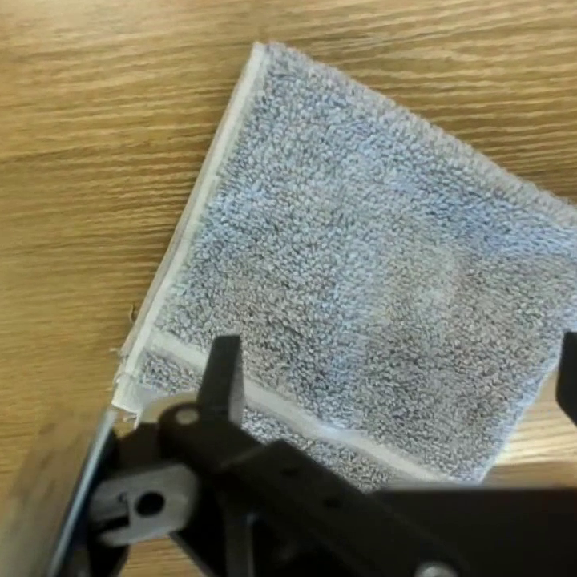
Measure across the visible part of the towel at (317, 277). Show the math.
Real size ≈ 16.1 cm
Endpoints: (181, 217), (546, 378)
Apparent size = √((546 - 181)² + (378 - 217)²) = 399 px
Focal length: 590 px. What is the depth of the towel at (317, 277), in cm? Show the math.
Depth = focal length × real size / apparent size = 590 × 16.1 / 399 = 23.8 cm
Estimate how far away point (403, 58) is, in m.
0.212
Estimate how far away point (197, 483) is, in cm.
10.5
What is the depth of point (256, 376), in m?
0.245
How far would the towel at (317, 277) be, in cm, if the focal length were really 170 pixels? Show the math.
Depth = focal length × real size / apparent size = 170 × 16.1 / 399 = 6.9 cm
